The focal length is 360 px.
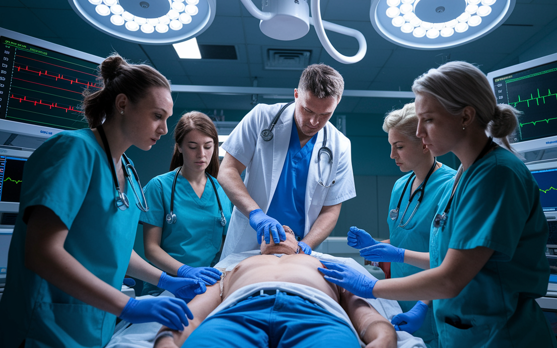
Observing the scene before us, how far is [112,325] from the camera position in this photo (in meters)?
1.08

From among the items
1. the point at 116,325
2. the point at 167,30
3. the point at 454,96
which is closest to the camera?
the point at 454,96

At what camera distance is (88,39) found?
3.78 m

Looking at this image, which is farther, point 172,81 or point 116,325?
point 172,81

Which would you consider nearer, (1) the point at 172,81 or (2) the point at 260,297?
(2) the point at 260,297

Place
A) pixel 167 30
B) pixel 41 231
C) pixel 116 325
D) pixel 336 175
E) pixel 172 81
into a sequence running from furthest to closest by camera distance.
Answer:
pixel 172 81 > pixel 336 175 > pixel 167 30 > pixel 116 325 > pixel 41 231

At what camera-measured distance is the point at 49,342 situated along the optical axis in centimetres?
91

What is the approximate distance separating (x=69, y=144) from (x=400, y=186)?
5.03ft

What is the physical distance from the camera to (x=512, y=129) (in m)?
1.04

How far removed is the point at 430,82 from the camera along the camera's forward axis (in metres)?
1.10

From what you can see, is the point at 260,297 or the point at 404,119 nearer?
the point at 260,297

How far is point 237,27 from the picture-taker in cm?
344

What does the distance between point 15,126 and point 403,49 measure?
10.9 ft

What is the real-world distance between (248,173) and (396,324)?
104cm

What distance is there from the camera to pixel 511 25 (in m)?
3.23

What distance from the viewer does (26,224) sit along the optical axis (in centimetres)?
94

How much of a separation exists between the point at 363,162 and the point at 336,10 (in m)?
2.78

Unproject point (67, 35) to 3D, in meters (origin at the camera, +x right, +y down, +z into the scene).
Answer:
(-2.16, -1.42, 3.75)

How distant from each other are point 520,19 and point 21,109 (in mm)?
3885

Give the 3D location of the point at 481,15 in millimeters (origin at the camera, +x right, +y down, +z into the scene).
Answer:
(817, -636, 1389)

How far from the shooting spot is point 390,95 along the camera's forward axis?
110 inches

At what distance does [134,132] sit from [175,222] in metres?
0.83

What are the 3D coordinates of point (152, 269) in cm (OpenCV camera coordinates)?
(-47, 35, 136)
